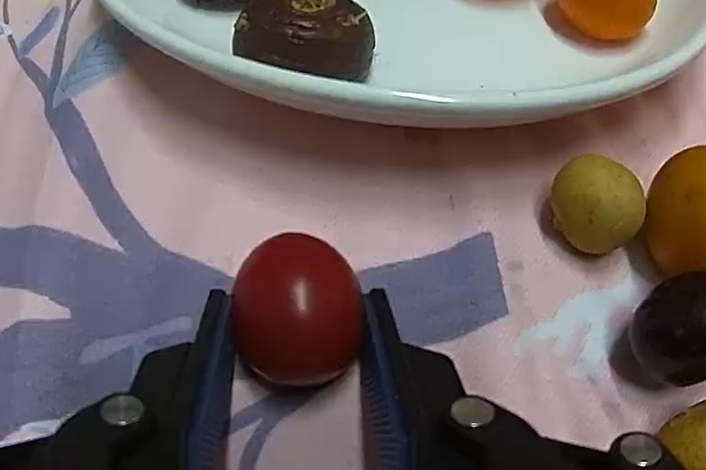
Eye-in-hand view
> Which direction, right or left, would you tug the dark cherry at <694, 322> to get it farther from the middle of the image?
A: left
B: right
B
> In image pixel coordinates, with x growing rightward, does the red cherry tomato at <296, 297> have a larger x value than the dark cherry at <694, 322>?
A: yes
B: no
B
